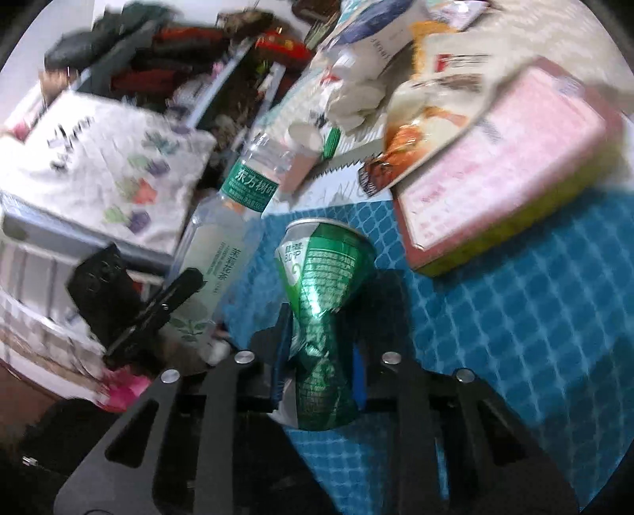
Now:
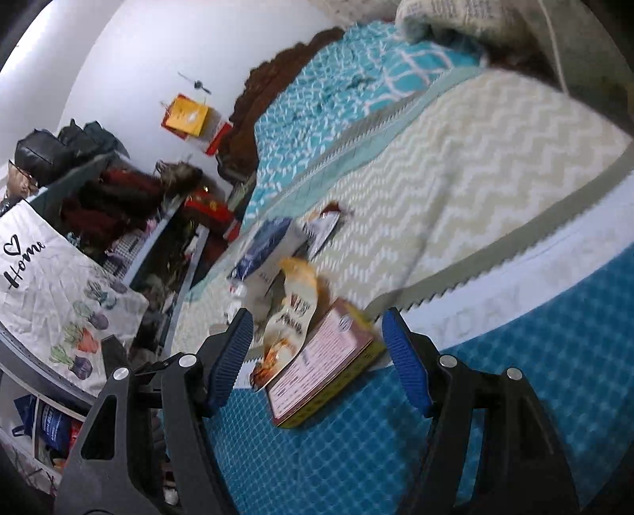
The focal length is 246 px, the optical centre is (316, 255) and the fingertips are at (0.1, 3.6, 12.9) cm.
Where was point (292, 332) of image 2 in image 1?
[453, 96]
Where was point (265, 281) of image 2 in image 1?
[382, 55]
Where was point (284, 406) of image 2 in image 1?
[440, 223]
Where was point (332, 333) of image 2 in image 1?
[547, 96]
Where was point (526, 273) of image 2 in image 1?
out of view
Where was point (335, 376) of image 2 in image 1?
[576, 168]
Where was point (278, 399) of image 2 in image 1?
[424, 209]
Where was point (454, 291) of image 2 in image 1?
out of view
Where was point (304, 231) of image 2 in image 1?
[431, 16]
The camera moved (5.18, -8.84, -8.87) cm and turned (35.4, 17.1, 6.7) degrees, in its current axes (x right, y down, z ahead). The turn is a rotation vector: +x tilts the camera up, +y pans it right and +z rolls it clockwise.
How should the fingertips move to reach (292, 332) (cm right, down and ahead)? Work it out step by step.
Match in image 1: (453, 96)
Lens distortion: too large to triangulate
Depth by eye ≈ 22.4 cm
Right of the camera ≈ -2.2 cm
Down from the camera ≈ 7.3 cm
Offset = (right, down, depth) - fingertips = (-2.2, 7.3, 22.4) - (0.1, 3.6, 12.9) = (-2.3, 3.7, 9.5) cm
Would the fingertips close on that exact spot? no
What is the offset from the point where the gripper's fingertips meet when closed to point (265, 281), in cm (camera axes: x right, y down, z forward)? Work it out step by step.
Match in image 1: (382, 55)
Lens distortion: too large to triangulate
Depth by eye ≈ 32.1 cm
Right of the camera = (x - centre x) × depth / focal length = (265 - 316) × 32.1 / 246 = -6.7 cm
Down from the camera = (y - centre y) × depth / focal length = (281 - 255) × 32.1 / 246 = 3.4 cm
Offset = (right, down, depth) - fingertips = (-6.7, 3.4, 32.1) - (0.1, 3.6, 12.9) = (-6.8, -0.2, 19.2) cm
Would the fingertips close on that exact spot? no
